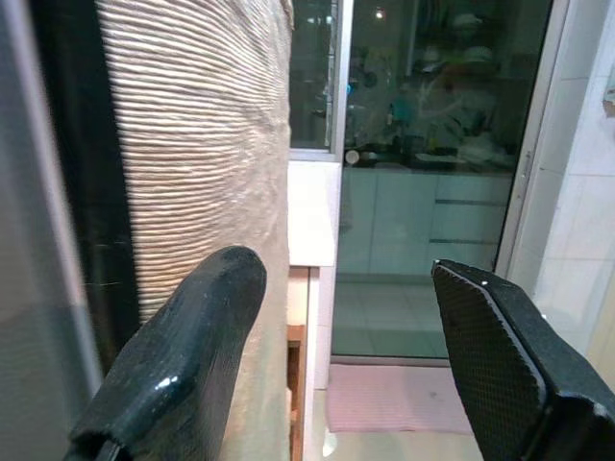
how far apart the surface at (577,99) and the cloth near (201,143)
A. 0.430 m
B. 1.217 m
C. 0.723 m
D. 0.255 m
B
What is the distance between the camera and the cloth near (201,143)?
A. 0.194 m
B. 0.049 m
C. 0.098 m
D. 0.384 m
C
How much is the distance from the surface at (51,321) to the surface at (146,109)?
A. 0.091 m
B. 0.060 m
B
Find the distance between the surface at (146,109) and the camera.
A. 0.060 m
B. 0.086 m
B
